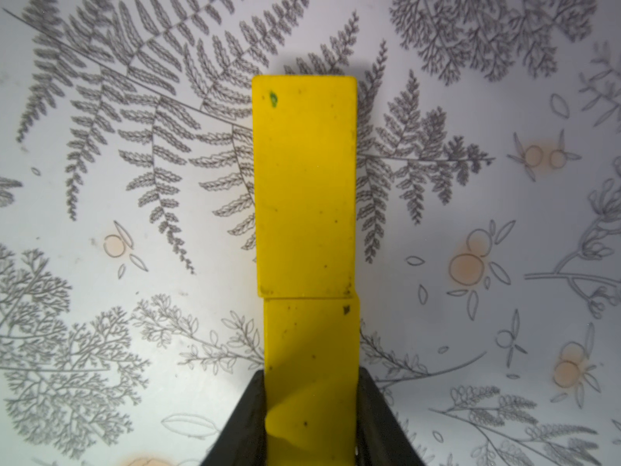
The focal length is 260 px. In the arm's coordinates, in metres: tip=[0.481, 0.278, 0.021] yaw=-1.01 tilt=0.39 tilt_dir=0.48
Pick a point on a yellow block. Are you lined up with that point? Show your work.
Yellow block: at (311, 343)
Where the gripper would land: (309, 383)
Offset right in the image ≈ 0.000 m
Offset up in the image ≈ 0.020 m
Image right, in the arm's axes = (cos(yaw), sin(yaw)) = (cos(-1.01), sin(-1.01)) = (0.532, -0.847)
Image up, in the arm's axes = (-sin(yaw), cos(yaw)) = (0.847, 0.532)
Move = offset right × image right + offset up × image up = 0.000 × (0.532, -0.847) + 0.020 × (0.847, 0.532) = (0.017, 0.011) m
Target = tip + move = (0.481, 0.278) + (0.017, 0.011) = (0.498, 0.289) m
Distance to move = √(0.017² + 0.011²) = 0.02025 m
Lined up (within 0.02 m)? 0.02025 ≥ 0.02, so no
